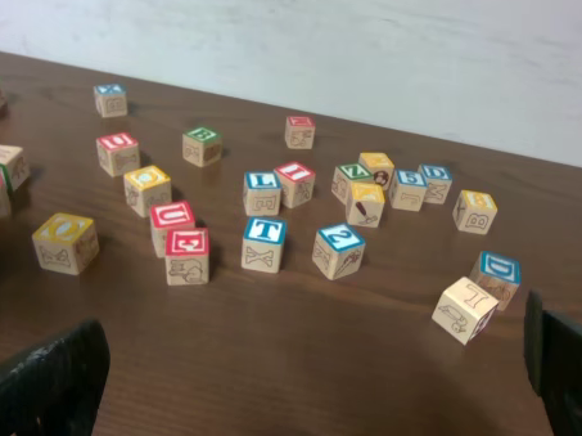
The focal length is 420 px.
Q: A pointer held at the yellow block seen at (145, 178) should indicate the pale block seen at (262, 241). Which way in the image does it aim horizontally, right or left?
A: right
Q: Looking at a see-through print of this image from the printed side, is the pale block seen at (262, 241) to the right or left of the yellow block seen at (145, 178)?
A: right
